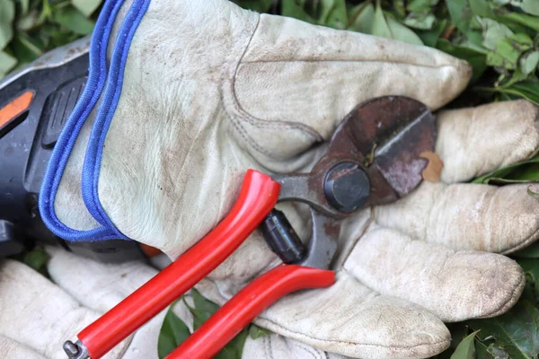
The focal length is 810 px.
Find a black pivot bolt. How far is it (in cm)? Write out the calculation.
Location: (347, 187)
Edge pixels: (345, 162), (348, 212)
Span in pixels = √((348 - 345)² + (212 - 162)²) = 50 px
Physical span ≈ 2.0 cm
Depth = focal length × physical span / span in pixels = 810 × 2.0 / 50 = 32.4 cm
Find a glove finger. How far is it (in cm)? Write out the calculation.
Location: (328, 81)
Edge pixels: (225, 95), (466, 63)
Span in pixels = √((466 - 225)² + (95 - 63)²) = 243 px
Physical span ≈ 10.0 cm
Depth = focal length × physical span / span in pixels = 810 × 10.0 / 243 = 33.3 cm
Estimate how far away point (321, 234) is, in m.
0.327
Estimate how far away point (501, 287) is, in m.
0.291
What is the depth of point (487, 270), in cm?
29.8
